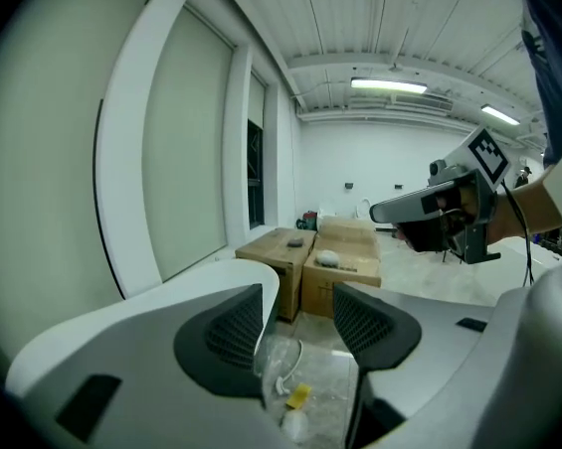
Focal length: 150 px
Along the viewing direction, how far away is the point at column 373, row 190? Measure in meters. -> It's roughly 2.803 m from the lens.
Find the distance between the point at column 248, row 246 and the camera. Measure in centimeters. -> That's 117.5 cm.
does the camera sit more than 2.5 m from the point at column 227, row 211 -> no
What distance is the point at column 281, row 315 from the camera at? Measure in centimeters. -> Somewhere near 106.3 cm.
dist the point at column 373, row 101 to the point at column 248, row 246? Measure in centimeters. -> My estimate is 328.3 cm.
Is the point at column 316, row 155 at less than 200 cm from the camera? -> no
